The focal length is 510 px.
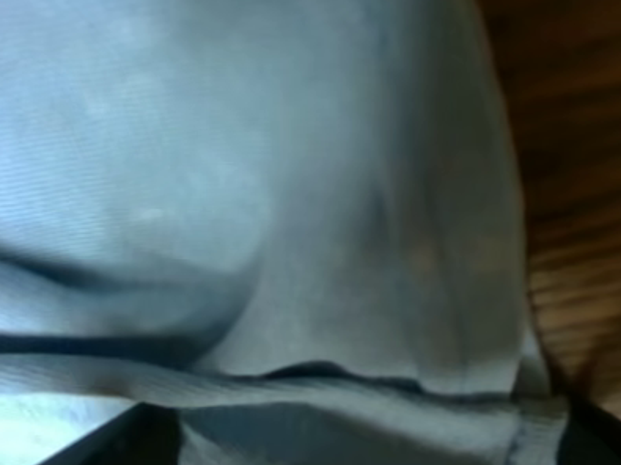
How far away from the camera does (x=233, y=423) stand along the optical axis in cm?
9.8

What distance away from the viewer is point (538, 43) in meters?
0.061

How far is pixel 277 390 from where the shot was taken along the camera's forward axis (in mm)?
91

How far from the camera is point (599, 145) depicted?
65 mm

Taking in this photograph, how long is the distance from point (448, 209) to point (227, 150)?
3.3 centimetres

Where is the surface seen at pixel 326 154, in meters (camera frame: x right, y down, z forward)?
(0.002, -0.011, 0.072)

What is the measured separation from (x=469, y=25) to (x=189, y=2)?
0.115 feet

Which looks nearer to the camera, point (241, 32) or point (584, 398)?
point (241, 32)

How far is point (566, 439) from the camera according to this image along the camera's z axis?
3.36 inches

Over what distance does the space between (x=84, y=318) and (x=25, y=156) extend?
2.9 cm

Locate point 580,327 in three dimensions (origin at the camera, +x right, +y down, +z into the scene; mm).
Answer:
(45, 16, 81)

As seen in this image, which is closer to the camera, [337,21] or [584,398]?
[337,21]

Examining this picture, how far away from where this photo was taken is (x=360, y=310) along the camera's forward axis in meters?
0.083

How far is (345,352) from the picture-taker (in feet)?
0.283

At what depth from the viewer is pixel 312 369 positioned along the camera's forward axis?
89 mm

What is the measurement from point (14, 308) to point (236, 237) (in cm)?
4.2

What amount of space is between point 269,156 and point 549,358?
5.9 cm

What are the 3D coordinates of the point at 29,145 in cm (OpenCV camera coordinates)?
(-4.1, -1.3, 7.9)

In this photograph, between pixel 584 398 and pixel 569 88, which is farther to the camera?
pixel 584 398

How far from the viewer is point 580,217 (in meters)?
0.071

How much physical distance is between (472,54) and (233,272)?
49 millimetres
